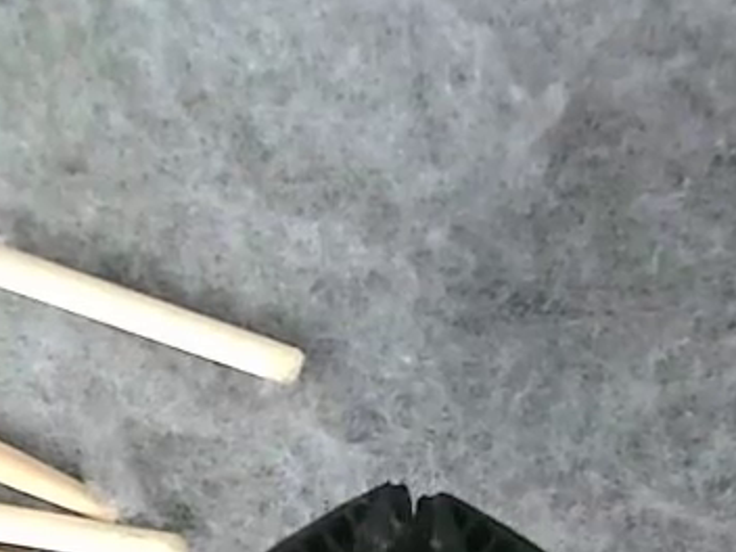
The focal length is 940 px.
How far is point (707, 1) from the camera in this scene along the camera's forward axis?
12.6 centimetres

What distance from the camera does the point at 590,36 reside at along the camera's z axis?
129mm

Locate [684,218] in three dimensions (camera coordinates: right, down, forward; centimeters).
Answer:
(4.5, -0.8, 13.1)

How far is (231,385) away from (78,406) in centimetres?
2.3

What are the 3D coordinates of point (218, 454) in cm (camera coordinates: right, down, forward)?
(-2.3, 2.7, 14.7)

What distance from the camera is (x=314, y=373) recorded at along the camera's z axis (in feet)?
0.47

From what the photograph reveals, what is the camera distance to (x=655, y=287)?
0.13 m

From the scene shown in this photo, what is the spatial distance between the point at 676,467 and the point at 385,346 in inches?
1.88

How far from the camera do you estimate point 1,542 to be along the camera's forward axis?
0.15m

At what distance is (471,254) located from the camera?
0.447 ft

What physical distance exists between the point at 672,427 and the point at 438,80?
6.1 centimetres

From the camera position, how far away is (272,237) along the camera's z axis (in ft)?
0.46

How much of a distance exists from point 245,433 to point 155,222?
0.111ft

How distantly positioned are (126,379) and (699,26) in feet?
0.32

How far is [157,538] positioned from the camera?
0.485 feet

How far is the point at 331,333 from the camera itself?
141mm

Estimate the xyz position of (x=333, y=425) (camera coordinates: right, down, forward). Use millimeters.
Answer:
(-5, 23, 144)

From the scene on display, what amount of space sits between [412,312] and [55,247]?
52 millimetres
